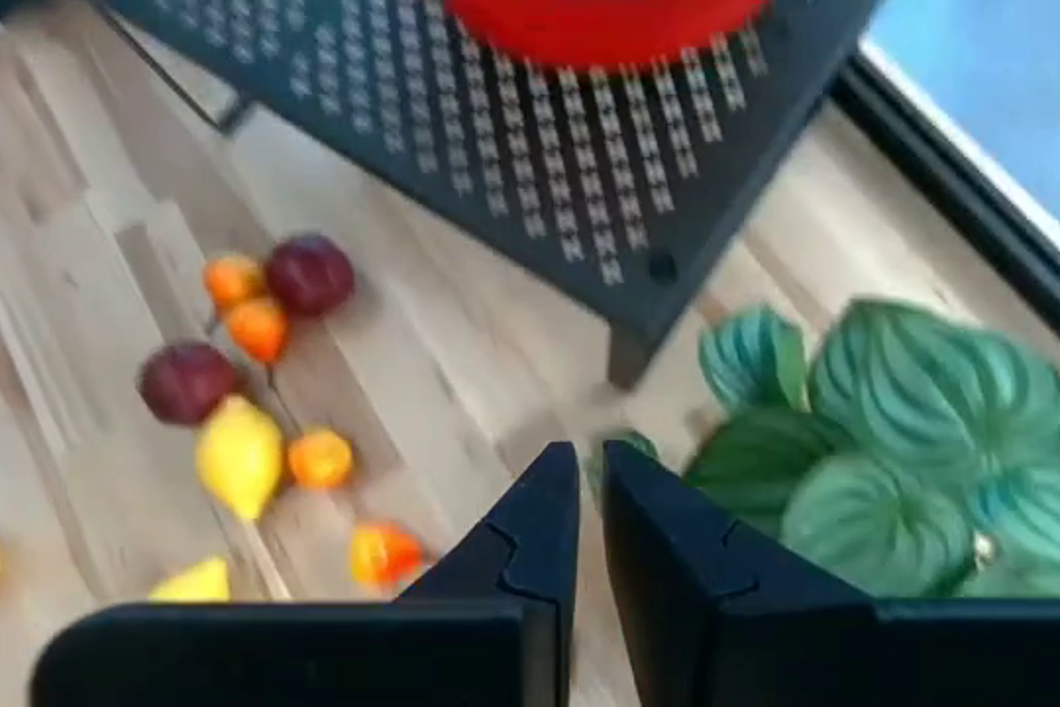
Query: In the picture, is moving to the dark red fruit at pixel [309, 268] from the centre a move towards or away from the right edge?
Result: away from
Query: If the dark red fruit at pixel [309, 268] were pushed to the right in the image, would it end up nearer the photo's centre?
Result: yes
